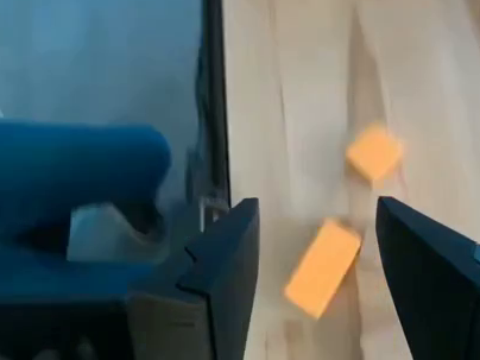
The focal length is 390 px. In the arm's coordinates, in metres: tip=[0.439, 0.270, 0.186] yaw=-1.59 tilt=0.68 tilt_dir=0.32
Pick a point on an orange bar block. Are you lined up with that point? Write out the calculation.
Orange bar block: at (311, 286)
Spot straight below the gripper: (367, 238)
Offset right in the image ≈ -0.037 m
Offset up in the image ≈ -0.033 m
Image right, in the arm's axes = (cos(yaw), sin(yaw)) = (cos(-1.59), sin(-1.59)) = (-0.019, -1.000)
Image up, in the arm's axes = (-sin(yaw), cos(yaw)) = (1.000, -0.019)
Move = offset right · image right + offset up · image up = -0.037 · (-0.019, -1.000) + (-0.033) · (1.000, -0.019) = (-0.032, 0.038) m
Goal = tip + move = (0.439, 0.270) + (-0.032, 0.038) = (0.407, 0.308) m
Length of the move = √((-0.032)² + 0.038²) = 0.050 m
Lined up (within 0.02 m)? 0.050 ≥ 0.02, so no
